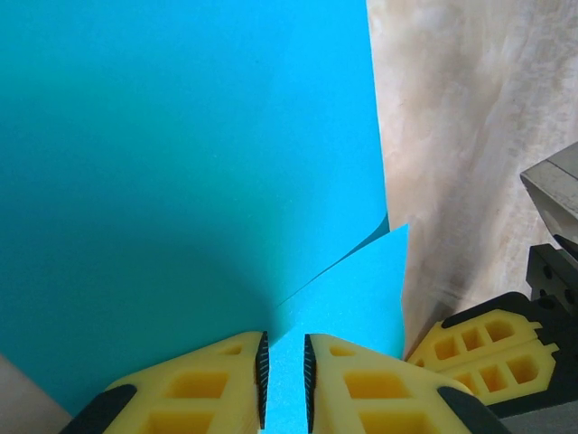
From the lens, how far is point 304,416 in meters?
0.115

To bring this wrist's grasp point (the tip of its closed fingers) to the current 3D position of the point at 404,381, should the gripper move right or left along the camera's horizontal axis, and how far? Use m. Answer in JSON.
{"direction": "right", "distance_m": 0.022}

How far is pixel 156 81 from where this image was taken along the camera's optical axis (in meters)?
0.063

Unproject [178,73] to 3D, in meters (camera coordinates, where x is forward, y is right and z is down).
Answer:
(0.066, -0.020, -0.027)

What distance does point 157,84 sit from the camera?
0.064 m

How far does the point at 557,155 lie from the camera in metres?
0.127

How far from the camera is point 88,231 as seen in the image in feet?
0.198

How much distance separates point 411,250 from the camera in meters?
0.148

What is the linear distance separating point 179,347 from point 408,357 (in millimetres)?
131

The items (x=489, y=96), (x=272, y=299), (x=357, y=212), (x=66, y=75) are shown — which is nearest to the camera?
(x=66, y=75)

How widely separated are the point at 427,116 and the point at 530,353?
10.0 centimetres

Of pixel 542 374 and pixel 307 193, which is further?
pixel 542 374

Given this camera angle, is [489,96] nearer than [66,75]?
No

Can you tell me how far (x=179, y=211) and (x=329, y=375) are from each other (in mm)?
43

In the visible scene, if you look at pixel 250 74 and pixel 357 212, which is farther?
pixel 357 212

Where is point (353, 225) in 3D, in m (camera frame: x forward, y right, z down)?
(0.116, 0.023, 0.002)

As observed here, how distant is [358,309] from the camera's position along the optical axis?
0.129m

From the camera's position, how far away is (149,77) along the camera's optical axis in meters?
0.062

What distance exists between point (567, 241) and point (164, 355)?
0.494 feet

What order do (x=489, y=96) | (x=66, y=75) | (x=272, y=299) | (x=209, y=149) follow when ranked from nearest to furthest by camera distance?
(x=66, y=75)
(x=209, y=149)
(x=272, y=299)
(x=489, y=96)

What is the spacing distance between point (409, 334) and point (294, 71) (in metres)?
0.132

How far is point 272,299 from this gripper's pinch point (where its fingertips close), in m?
0.014

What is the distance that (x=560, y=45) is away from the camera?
24.5 centimetres

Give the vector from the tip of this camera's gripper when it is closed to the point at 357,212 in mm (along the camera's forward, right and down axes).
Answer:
(23, 23, -37)

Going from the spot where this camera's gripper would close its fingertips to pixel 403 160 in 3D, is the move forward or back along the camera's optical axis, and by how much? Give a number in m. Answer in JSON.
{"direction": "forward", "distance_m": 0.035}

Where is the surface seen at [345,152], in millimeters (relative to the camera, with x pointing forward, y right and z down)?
(106, 19, -20)

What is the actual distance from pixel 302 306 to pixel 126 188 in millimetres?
63
